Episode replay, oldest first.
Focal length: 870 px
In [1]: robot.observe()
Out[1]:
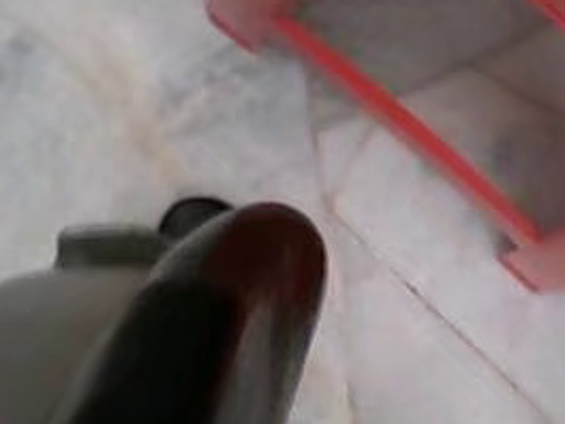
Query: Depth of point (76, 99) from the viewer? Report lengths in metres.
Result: I'd say 0.642 meters.
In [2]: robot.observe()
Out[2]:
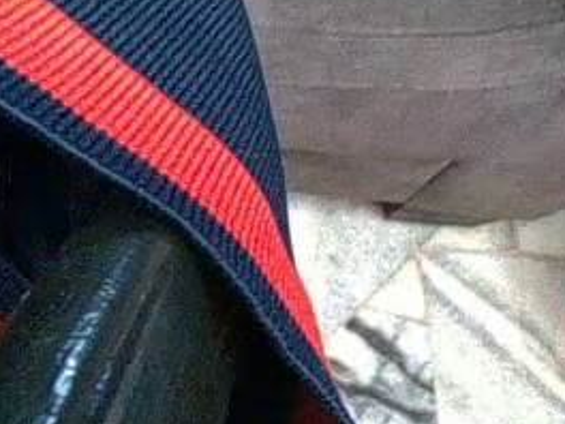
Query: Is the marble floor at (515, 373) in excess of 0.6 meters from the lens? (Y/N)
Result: Y
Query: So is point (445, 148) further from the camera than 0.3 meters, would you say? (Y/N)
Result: Y
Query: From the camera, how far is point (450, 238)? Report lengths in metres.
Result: 0.988 meters.
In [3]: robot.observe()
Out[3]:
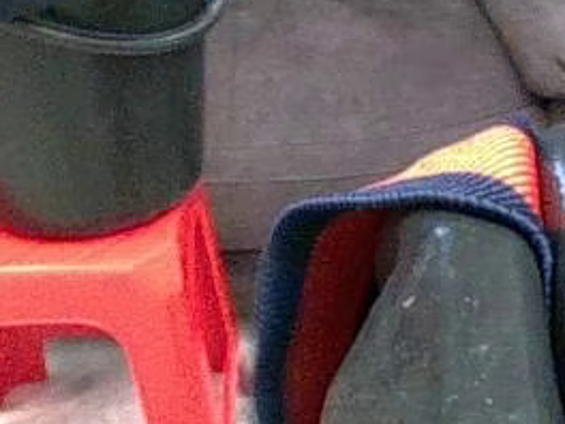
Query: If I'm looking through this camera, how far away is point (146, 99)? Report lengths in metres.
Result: Around 0.748 meters.
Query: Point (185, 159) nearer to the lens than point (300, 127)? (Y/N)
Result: Y
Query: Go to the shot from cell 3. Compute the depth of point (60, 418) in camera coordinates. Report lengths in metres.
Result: 1.223 meters, roughly.
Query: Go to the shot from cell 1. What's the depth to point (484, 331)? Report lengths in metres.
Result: Point (484, 331) sits about 0.639 meters away.
